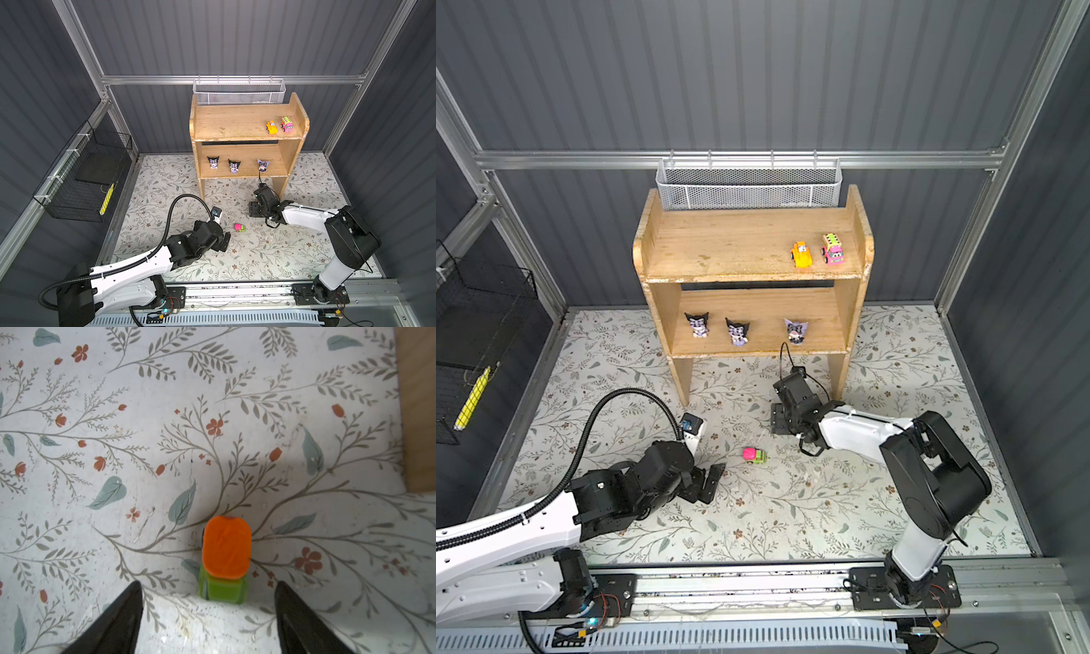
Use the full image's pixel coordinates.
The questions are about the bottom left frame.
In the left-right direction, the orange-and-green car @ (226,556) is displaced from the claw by 1 centimeter right.
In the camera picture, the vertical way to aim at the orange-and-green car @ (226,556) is up.
